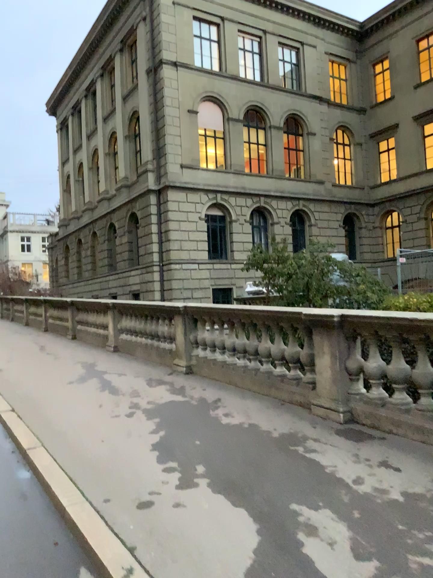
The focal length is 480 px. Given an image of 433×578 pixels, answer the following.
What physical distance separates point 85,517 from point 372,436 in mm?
2451

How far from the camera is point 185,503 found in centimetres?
310

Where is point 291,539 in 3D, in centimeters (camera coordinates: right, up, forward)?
(41, -140, 263)

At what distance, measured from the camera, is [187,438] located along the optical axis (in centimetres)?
430

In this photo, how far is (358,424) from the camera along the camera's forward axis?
441 centimetres

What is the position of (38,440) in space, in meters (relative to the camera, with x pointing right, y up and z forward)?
(-1.67, -1.48, 4.52)

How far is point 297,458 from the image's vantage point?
3734 mm

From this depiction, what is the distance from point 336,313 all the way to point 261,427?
50.7 inches

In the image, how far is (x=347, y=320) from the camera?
4.61 m

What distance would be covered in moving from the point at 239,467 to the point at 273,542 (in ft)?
3.32

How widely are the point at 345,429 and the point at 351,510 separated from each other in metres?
1.48

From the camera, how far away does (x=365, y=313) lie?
4.41 metres

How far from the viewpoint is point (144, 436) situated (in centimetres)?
442

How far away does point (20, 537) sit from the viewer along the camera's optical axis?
9.59ft

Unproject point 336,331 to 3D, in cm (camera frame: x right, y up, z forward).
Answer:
(118, -48, 472)

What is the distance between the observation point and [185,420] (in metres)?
4.82
